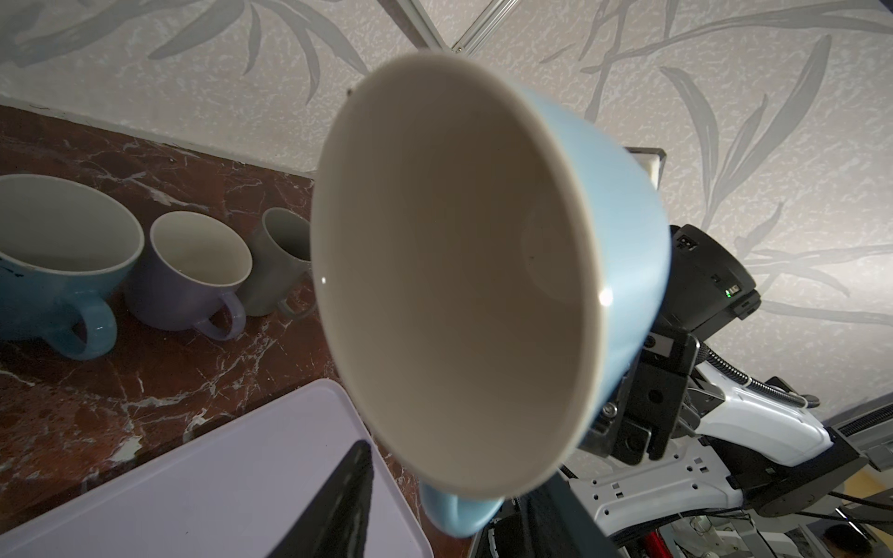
In the wrist cam view, is the blue mug located at (88,219) up or down from where the gripper points, and by how much?
up: 0.016 meters
how much do we shift the wrist sideways to center the fingers on the blue mug located at (88,219)
[a] right: 0.277 meters
[b] left: 0.277 meters
b
Is the gripper currently to the right of the purple mug located at (196,242), so that it must move left?
[a] Yes
[b] No
a
Tell me the along-axis distance from the gripper's tips to the blue mug located at (88,219).
[a] 0.181 meters
[b] 0.258 meters
[c] 0.127 meters
a
